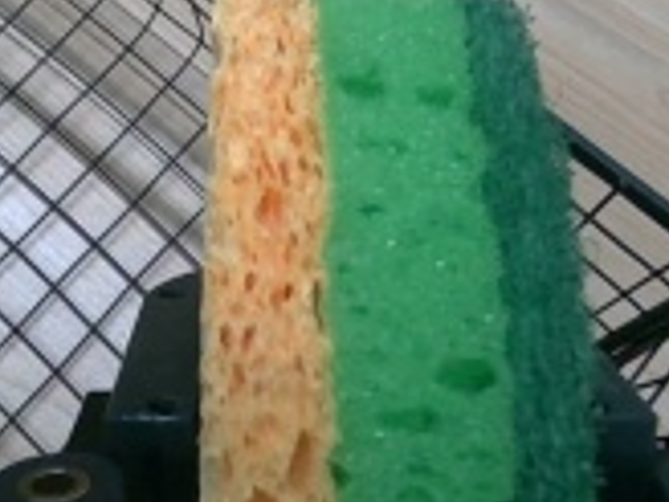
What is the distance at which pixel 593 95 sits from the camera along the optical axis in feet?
0.73

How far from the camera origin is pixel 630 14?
23.2 cm

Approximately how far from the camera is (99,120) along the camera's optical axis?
7.89 inches

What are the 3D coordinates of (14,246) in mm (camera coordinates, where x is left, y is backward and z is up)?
(69, -187, 1)

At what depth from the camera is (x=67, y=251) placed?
18.9cm

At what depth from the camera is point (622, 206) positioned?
0.21 m

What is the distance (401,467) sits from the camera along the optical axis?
0.07m

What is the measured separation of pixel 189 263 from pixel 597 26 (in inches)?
4.70

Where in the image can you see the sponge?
(393, 206)

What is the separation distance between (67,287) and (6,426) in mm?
32

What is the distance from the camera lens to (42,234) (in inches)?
7.46

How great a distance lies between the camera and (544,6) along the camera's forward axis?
229mm

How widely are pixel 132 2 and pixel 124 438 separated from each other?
15.9 cm

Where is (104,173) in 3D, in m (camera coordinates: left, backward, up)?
(0.052, -0.196, 0.017)
